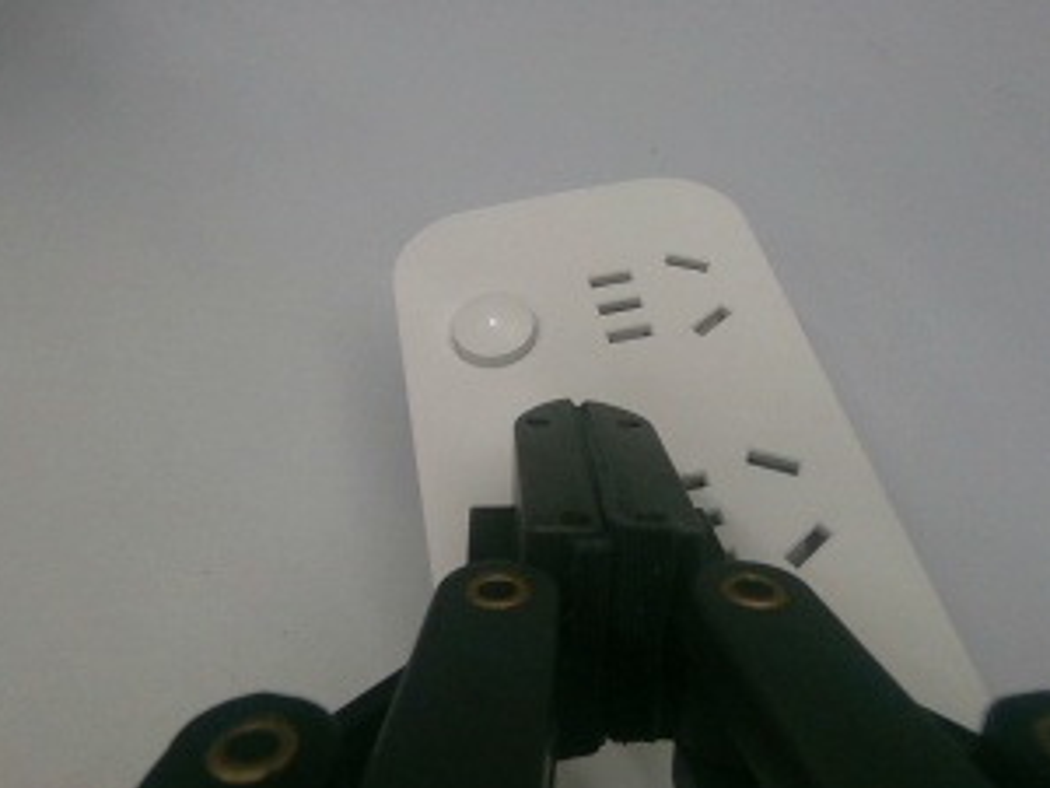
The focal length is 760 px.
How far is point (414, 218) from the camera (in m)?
0.195
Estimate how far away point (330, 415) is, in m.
0.165
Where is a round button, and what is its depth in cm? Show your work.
Location: (495, 327)
Edges: (453, 330), (533, 330)
Apparent size = 533 - 453 = 80 px
Real size ~ 1.4 cm
Depth = focal length * real size / apparent size = 760 * 1.4 / 80 = 13.3 cm
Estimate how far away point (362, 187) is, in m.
0.203
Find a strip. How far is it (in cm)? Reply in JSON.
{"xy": [589, 330], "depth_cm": 13.4}
